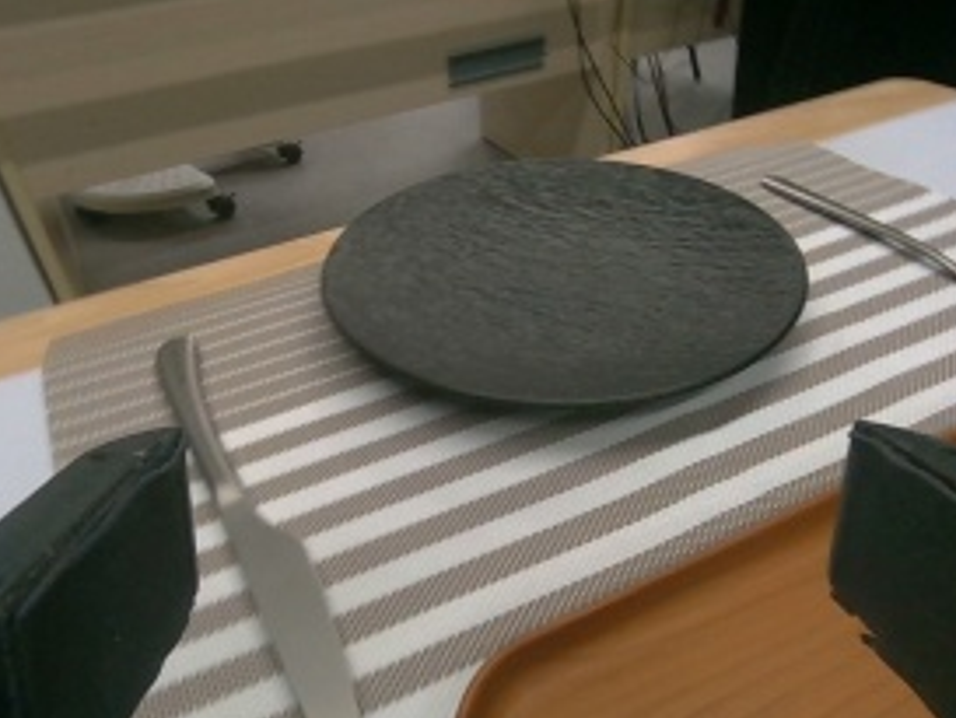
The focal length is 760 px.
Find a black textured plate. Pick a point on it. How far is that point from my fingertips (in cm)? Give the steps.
Where the fingertips would meet: at (500, 464), depth: about 11.4 cm
Black textured plate: at (544, 281), depth: about 34.8 cm
Ahead = object depth - fingertip depth = 34.8 - 11.4 = 23.4 cm
Right of the fingertips: about 4.0 cm
Down from the fingertips: about -6.8 cm
Total distance = sqrt(ahead^2 + right^2 + down^2) = sqrt(23.4^2 + 4.0^2 + (-6.8)^2) = 24.7 cm
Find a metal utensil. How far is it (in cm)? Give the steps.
Location: (281, 579)
Opposite edges: (254, 593), (308, 570)
Size in the image = sqrt((308 - 254)^2 + (593 - 570)^2) = 59 px
Physical size: about 1.8 cm
Depth = focal length * physical size / size in the image = 760 * 1.8 / 59 = 23.2 cm
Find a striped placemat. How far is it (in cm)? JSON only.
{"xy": [478, 516], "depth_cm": 25.2}
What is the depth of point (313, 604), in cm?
23.0
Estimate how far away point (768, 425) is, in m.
0.275
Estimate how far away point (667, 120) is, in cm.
172.4
